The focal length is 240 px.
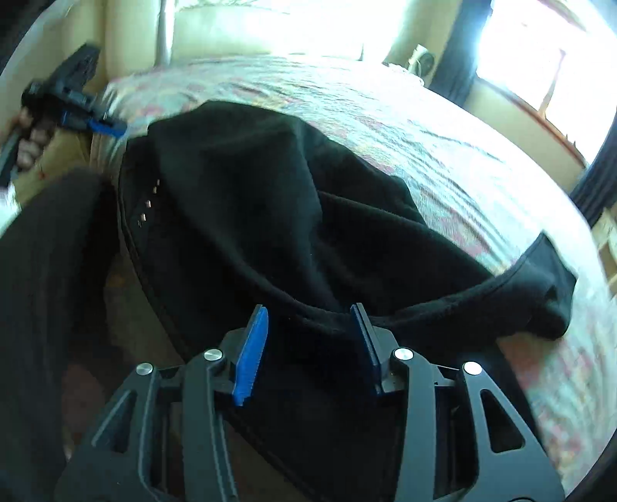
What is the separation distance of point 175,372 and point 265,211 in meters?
0.13

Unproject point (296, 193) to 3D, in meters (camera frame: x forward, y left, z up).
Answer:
(0.180, 0.010, 0.043)

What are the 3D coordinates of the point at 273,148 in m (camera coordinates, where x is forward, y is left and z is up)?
(0.197, 0.032, 0.090)

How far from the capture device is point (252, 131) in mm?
218

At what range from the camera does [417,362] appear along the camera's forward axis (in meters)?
0.07

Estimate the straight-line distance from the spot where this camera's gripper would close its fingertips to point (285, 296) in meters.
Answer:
0.02

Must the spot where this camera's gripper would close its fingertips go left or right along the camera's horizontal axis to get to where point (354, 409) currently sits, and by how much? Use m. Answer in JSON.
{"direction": "right", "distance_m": 0.026}

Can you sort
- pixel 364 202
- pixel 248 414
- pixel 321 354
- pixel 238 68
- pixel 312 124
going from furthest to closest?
pixel 238 68, pixel 312 124, pixel 364 202, pixel 321 354, pixel 248 414

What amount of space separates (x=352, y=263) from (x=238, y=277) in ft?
0.28

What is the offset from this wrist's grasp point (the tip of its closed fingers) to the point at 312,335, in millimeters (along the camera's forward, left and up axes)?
(0, -1, -12)

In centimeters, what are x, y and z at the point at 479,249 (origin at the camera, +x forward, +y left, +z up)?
(23.1, -20.3, 0.0)

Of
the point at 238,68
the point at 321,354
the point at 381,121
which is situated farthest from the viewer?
the point at 238,68

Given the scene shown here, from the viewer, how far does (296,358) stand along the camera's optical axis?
131 millimetres

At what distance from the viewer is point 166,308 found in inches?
5.15

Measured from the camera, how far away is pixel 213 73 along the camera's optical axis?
54.0 cm

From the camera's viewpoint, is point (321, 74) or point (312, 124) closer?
point (312, 124)

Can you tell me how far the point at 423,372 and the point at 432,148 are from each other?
461 mm

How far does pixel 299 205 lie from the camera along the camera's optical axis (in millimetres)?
178

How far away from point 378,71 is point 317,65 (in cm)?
54.4

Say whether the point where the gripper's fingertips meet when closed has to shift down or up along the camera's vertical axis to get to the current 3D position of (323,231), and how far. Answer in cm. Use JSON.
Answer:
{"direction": "up", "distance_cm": 5.1}

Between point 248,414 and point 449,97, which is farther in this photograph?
point 449,97

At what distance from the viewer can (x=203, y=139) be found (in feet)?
0.70

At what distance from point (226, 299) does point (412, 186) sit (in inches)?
9.96

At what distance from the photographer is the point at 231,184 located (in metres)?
0.19

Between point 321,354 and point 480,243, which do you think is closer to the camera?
point 321,354

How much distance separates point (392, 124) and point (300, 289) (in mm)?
431

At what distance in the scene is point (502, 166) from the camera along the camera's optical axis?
1.658 feet
